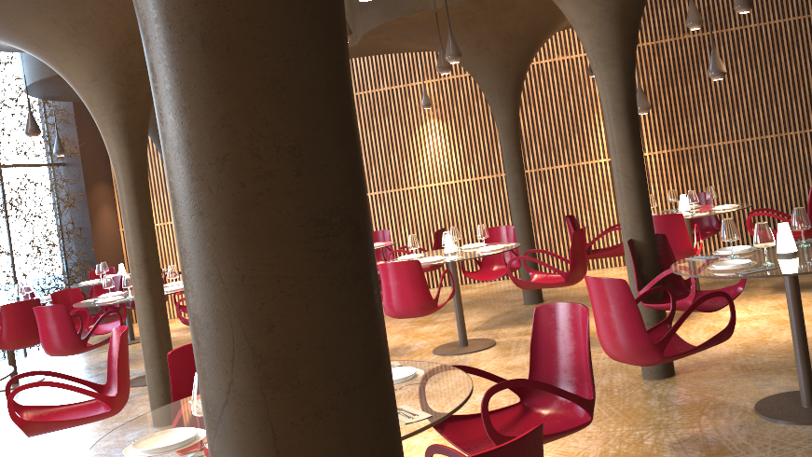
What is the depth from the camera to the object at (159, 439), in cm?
339.4
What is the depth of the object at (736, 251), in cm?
653.4
